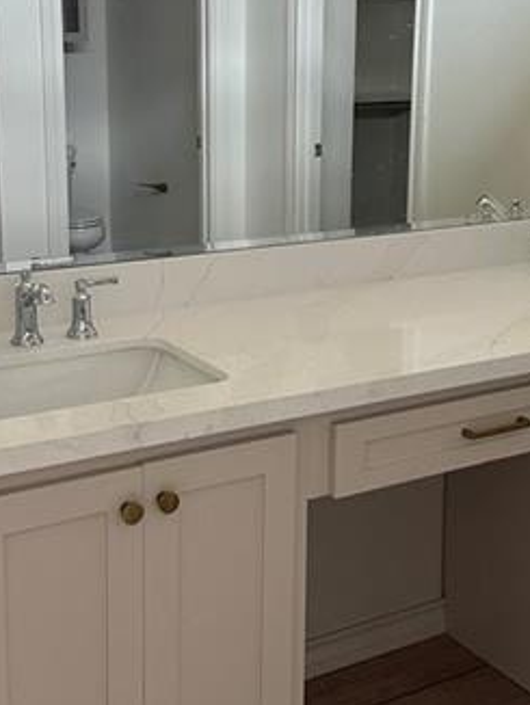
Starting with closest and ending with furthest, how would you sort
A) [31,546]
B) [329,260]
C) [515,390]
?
[31,546], [515,390], [329,260]

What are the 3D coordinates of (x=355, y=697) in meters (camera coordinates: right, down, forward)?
(0.19, 0.73, 2.58)

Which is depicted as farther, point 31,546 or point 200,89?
point 200,89

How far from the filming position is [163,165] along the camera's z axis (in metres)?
2.16

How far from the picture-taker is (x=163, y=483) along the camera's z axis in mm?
1665

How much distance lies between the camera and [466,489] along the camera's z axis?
2.66m

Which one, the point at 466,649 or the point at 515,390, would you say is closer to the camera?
the point at 515,390

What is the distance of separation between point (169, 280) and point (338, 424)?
54cm

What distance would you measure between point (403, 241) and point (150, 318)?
0.61 m

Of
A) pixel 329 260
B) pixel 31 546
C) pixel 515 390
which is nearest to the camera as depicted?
pixel 31 546

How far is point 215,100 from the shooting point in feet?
7.21

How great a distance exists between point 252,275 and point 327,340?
1.15ft

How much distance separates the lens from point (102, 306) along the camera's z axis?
84.4 inches

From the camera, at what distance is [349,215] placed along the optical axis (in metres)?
2.39

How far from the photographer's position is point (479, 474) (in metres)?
2.61

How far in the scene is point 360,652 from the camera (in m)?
2.70

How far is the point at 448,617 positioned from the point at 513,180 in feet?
3.34

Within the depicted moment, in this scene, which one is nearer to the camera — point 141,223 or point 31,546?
point 31,546

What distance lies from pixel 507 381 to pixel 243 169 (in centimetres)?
66

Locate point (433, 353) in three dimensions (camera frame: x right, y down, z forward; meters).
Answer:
(0.27, 0.00, 1.91)

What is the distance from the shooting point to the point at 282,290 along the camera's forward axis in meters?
2.33

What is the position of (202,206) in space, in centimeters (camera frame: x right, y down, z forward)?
(-12, -28, 223)

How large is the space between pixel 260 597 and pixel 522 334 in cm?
64
